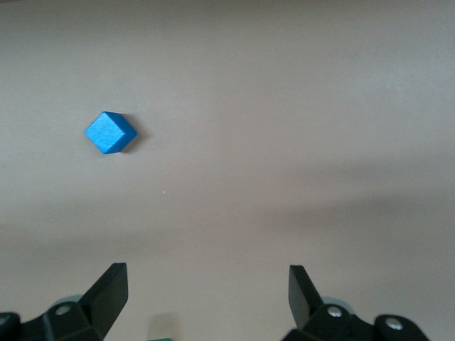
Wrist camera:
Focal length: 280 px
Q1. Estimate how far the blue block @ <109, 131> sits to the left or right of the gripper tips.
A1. About 0.170 m left, I think.

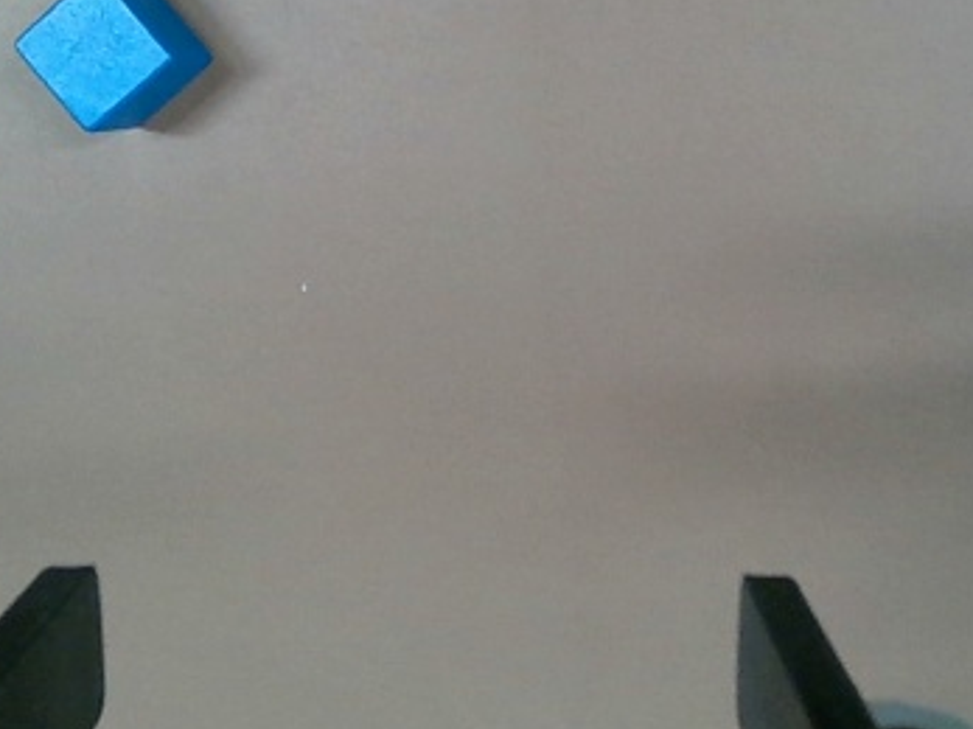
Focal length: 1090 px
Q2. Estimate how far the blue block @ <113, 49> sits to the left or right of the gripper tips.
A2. About 0.143 m left, I think.

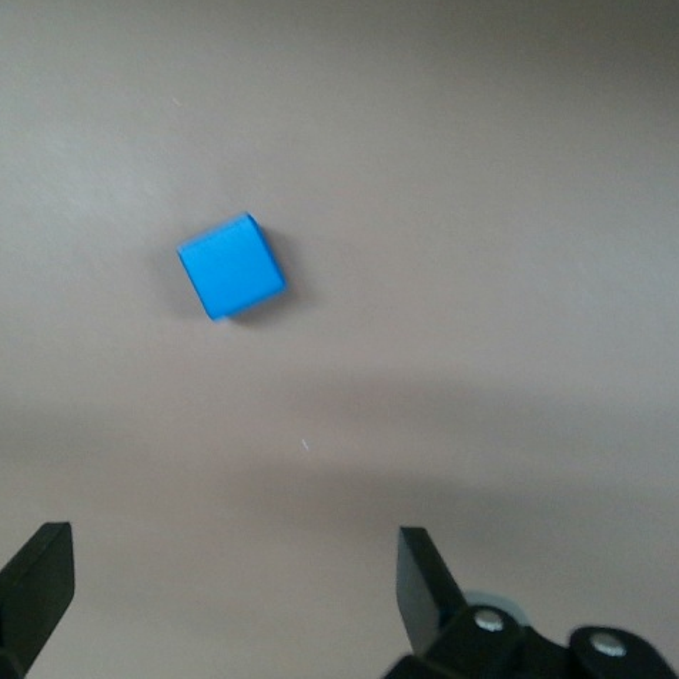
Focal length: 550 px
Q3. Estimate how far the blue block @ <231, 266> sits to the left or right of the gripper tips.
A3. About 0.014 m left, I think.

